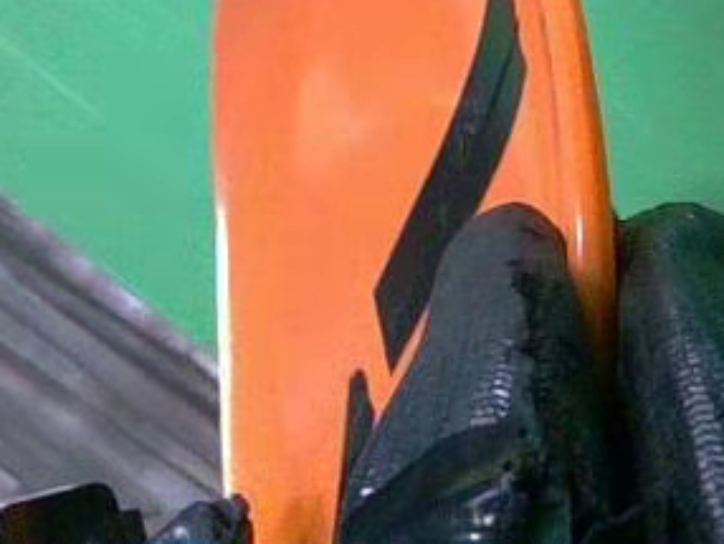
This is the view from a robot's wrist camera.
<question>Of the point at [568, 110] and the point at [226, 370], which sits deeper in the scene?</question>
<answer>The point at [226, 370] is farther.</answer>
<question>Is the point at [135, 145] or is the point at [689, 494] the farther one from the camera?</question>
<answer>The point at [135, 145] is the more distant one.</answer>
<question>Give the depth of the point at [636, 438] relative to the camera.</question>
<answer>That's 2.7 inches.</answer>
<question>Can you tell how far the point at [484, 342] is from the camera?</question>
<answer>Somewhere near 2.7 inches.</answer>
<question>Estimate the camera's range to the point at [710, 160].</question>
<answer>Estimated at 20.3 inches.</answer>
